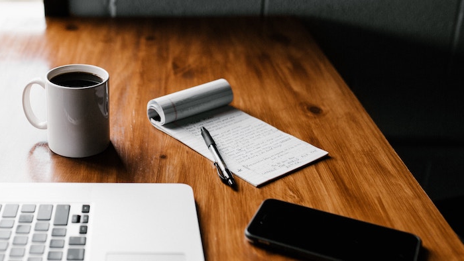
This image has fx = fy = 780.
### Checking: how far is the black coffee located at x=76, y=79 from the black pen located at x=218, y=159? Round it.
23 cm.

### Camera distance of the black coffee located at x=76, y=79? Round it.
109 cm.

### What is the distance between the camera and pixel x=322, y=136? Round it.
116 cm.

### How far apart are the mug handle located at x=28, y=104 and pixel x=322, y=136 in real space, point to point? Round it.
44 cm.

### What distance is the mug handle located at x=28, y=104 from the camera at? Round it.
111 cm.

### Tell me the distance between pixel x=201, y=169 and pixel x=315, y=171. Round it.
16 cm.

